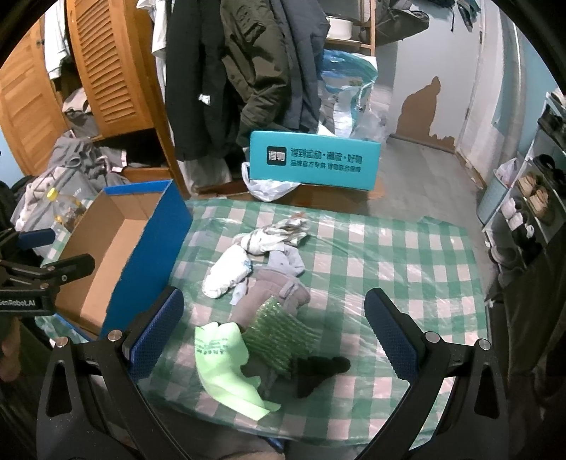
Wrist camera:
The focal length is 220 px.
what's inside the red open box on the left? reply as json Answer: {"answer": "nothing visible, it looks empty", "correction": "the open box on the left is blue on the outside, not red"}
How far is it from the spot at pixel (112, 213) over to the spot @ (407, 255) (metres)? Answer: approximately 0.658 meters
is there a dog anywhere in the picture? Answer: no, no dog
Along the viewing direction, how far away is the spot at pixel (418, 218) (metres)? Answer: approximately 0.878 meters
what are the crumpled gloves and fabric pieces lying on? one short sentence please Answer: they're lying on a green and white checkered cloth.
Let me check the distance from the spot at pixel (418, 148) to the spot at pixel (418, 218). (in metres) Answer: approximately 0.802 meters
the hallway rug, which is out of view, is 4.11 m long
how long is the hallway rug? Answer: 4.11 m
